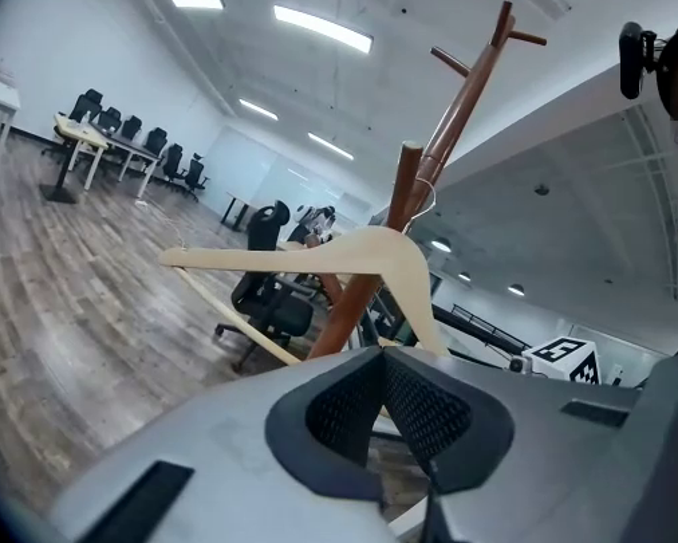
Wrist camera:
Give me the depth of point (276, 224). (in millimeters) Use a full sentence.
The distance between the lens and point (276, 224) is 1404 millimeters.
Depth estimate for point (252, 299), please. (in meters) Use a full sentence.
Point (252, 299) lies at roughly 1.335 meters from the camera.
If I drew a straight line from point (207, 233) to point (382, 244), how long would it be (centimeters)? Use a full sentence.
The distance from point (207, 233) to point (382, 244) is 409.8 centimeters.
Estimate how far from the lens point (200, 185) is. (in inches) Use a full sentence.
The camera sees point (200, 185) at a depth of 202.8 inches.
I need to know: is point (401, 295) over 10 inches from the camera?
nope
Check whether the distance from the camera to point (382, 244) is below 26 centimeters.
yep
